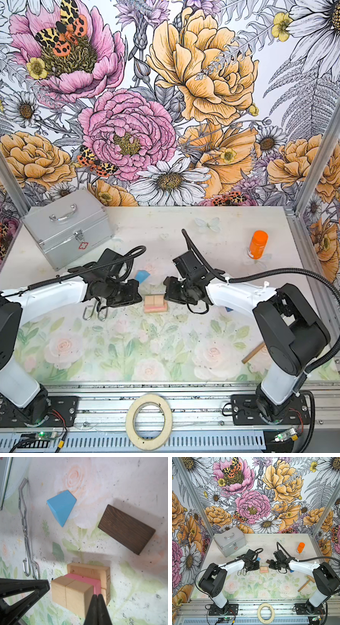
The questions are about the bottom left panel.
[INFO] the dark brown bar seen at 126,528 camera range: 10 cm.
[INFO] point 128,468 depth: 11 cm.
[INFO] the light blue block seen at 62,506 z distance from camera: 15 cm.
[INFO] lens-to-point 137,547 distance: 9 cm.
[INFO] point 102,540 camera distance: 14 cm.
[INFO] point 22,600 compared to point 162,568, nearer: Point 162,568.
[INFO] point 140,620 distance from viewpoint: 11 cm.
